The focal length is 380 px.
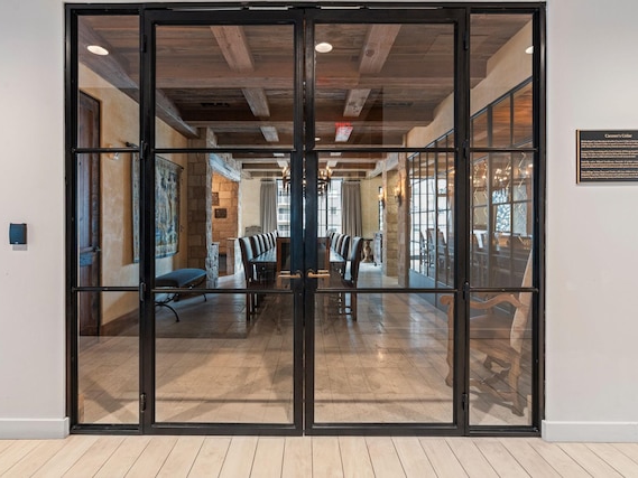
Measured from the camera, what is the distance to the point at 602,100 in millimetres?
2085

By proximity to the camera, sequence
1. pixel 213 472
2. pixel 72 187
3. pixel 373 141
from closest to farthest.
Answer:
pixel 213 472, pixel 72 187, pixel 373 141

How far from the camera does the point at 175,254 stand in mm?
2275

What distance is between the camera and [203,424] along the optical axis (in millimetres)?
2127

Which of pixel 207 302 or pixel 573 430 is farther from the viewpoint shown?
pixel 207 302

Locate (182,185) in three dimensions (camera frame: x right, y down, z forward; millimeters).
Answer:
(-805, -316, 2232)

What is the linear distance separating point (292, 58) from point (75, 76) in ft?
3.99

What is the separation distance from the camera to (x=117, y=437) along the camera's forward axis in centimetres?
208

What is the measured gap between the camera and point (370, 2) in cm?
211

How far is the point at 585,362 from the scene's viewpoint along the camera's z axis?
6.90 ft

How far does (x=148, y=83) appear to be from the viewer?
2.10m

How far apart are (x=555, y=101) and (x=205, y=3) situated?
1.97m

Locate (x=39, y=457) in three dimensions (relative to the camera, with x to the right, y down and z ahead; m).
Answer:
(-1.39, 1.09, 1.88)

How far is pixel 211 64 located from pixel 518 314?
275 centimetres

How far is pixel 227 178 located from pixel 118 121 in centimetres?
122

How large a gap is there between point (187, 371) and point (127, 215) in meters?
1.33

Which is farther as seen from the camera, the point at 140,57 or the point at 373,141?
the point at 373,141

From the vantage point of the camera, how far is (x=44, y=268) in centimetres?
205

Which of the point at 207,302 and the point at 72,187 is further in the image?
the point at 207,302

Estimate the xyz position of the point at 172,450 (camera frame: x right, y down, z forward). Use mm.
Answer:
(-757, 1091, 1954)

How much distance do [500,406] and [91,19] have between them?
11.0ft

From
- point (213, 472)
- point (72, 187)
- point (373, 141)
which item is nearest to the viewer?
point (213, 472)

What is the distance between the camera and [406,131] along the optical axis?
8.94 feet
